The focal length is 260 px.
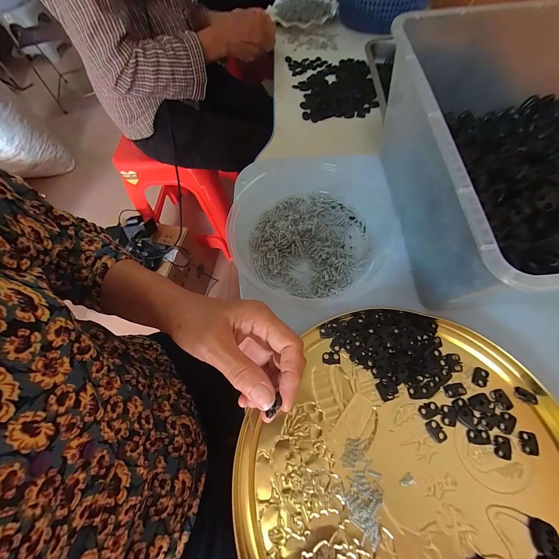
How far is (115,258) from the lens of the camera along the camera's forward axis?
0.933 ft

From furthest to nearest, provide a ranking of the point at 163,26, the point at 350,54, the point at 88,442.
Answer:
the point at 350,54, the point at 163,26, the point at 88,442

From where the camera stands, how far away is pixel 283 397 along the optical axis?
0.186 m

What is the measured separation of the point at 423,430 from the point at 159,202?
134.3 centimetres

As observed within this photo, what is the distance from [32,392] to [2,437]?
0.97 inches

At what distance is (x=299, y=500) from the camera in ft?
0.743

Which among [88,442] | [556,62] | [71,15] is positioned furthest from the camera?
[71,15]

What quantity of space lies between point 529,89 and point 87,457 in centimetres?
59.7

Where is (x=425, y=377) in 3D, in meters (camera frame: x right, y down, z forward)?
(0.144, 0.098, 0.257)

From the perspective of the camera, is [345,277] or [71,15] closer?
[345,277]

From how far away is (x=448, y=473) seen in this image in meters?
0.228

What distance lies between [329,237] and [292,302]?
10.7cm

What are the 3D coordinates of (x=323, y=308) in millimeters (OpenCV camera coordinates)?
(44, 29, 260)

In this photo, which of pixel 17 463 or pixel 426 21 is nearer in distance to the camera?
pixel 17 463

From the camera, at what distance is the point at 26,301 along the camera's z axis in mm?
165

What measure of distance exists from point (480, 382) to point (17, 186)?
0.490 m

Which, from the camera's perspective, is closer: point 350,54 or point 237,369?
point 237,369

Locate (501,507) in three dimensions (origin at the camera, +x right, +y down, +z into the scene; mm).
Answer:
(185, 190, 216)

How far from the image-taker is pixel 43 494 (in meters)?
0.161

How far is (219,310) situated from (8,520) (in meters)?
0.161

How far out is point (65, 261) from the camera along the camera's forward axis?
0.281 m

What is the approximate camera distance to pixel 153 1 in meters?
0.544

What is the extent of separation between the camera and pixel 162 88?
551 millimetres
